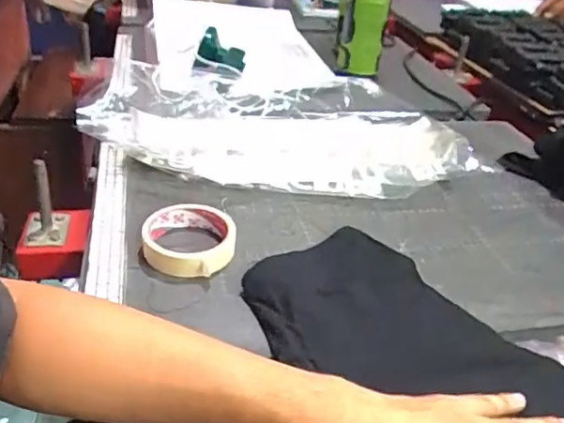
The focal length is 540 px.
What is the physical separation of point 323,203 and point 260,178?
8.4 centimetres

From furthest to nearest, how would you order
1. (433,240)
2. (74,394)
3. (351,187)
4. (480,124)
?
(480,124) > (351,187) > (433,240) > (74,394)

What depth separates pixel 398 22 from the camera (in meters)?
1.422

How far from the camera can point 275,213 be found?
626 millimetres

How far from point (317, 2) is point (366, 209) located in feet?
3.697

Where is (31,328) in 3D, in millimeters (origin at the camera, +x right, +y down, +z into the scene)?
(-170, 79, 365)

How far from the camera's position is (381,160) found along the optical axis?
70.4 cm

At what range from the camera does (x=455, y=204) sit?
655 millimetres

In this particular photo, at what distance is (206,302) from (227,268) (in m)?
0.037

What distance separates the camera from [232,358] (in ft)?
1.210

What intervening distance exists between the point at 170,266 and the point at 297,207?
18.5 centimetres

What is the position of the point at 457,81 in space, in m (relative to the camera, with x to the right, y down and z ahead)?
(0.376, -0.280, 1.162)

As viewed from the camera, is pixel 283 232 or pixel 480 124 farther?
pixel 480 124

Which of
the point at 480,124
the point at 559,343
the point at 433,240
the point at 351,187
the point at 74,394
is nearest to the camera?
the point at 74,394

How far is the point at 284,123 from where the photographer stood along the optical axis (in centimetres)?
72.3

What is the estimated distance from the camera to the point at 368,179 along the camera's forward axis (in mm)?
711

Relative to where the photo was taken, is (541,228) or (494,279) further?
(541,228)

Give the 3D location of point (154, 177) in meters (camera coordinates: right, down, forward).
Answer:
(-0.155, -0.041, 0.657)

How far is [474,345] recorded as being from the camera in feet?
1.549

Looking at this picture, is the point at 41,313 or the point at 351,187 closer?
the point at 41,313

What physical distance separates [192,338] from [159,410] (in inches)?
2.05

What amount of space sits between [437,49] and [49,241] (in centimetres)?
109.0

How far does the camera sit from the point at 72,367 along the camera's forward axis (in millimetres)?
358
